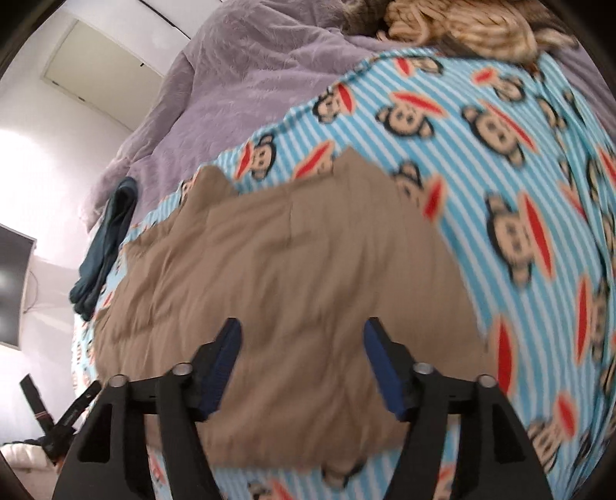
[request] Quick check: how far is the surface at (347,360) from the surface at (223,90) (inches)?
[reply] roughly 25.7 inches
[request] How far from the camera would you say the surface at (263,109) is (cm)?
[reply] I'd say 36.4 centimeters.
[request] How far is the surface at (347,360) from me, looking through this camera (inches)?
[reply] The surface at (347,360) sits about 5.7 inches away.
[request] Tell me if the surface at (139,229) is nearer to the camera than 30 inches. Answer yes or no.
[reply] yes
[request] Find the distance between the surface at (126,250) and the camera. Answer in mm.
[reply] Close to 319 millimeters.
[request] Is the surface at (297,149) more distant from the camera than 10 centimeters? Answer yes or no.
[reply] yes
